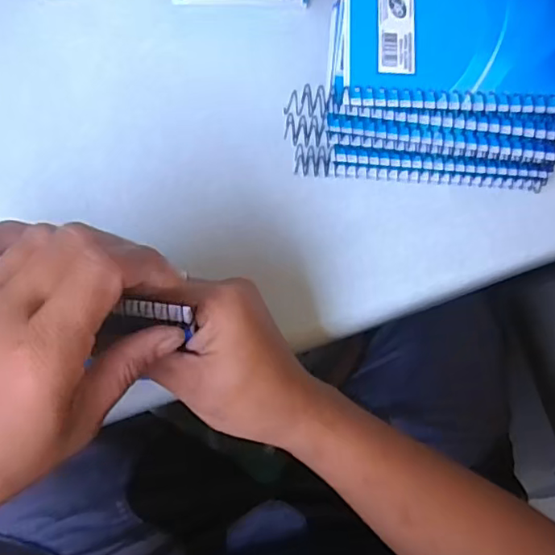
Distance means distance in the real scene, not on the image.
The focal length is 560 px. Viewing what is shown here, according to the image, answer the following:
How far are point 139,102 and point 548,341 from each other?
87.5 cm

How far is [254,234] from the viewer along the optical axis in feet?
1.10

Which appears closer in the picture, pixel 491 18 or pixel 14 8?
pixel 491 18

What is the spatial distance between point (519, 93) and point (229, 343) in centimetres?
19.5

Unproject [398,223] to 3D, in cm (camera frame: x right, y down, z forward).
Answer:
(7.3, -3.1, 33.7)

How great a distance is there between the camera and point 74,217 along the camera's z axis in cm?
34.2

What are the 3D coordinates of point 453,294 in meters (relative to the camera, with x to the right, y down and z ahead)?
(0.106, 0.011, 0.334)

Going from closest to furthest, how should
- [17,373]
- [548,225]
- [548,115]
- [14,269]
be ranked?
[17,373] → [14,269] → [548,115] → [548,225]

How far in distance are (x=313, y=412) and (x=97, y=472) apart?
26.7 centimetres

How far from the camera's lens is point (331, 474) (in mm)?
287

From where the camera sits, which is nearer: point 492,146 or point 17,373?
point 17,373

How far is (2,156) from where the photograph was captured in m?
0.35

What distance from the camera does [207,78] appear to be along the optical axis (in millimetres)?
354

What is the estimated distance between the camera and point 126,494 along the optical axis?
17.63 inches

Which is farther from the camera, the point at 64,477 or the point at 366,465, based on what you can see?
the point at 64,477

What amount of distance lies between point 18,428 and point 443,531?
211 millimetres

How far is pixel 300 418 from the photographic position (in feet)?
0.90

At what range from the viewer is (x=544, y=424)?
0.90m

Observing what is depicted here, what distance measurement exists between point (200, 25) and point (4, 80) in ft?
0.40

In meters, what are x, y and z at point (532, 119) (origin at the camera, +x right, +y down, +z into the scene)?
(0.134, -0.082, 0.294)

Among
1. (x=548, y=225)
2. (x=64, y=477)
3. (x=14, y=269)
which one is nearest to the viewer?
(x=14, y=269)

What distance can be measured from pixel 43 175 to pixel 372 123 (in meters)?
0.19

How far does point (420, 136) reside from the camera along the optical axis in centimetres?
30.8
